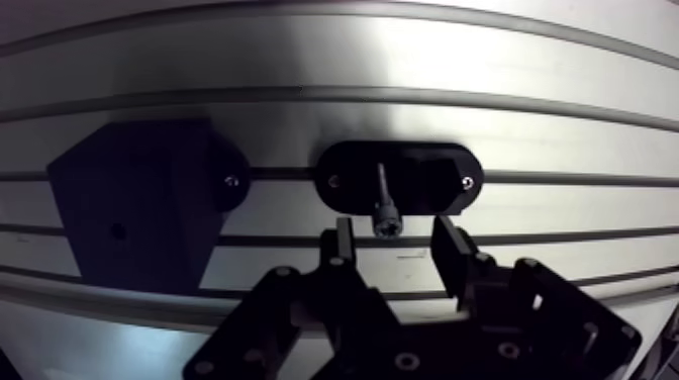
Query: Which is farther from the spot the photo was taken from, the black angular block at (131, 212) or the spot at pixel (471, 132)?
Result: the spot at pixel (471, 132)
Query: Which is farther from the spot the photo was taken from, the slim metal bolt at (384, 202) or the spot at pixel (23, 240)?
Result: the spot at pixel (23, 240)
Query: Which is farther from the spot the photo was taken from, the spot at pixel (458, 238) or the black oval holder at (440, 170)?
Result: the black oval holder at (440, 170)
